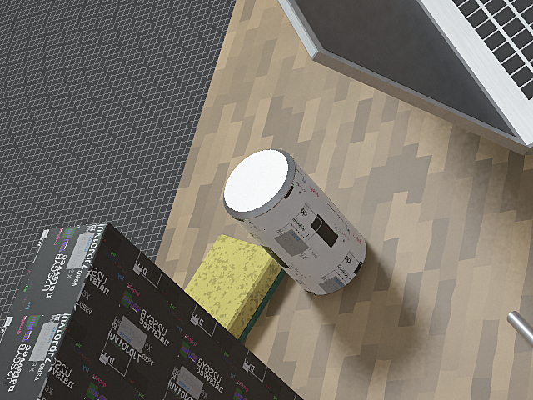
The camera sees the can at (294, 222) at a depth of 106.5cm.
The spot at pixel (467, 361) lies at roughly 101.8cm from the camera.
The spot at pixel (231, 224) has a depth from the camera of 124.9cm.
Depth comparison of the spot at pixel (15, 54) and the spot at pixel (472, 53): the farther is the spot at pixel (15, 54).
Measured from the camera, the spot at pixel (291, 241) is 107.7cm away.
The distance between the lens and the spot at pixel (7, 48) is 310.6cm.
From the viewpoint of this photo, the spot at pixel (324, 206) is 108.7cm away.
